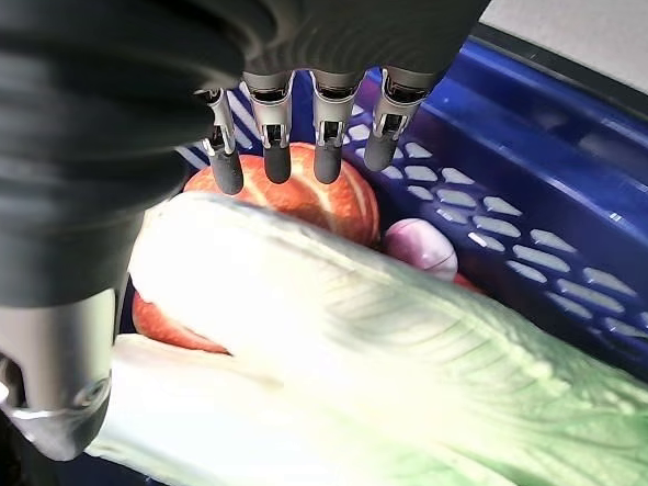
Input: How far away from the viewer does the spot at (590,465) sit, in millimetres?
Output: 150 millimetres
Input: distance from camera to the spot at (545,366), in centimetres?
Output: 15.7 centimetres
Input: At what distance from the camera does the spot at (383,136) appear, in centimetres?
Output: 14.8 centimetres
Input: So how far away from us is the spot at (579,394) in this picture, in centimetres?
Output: 15.6 centimetres
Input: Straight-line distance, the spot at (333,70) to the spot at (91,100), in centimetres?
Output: 6.2 centimetres
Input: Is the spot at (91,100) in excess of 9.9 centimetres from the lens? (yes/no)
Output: no
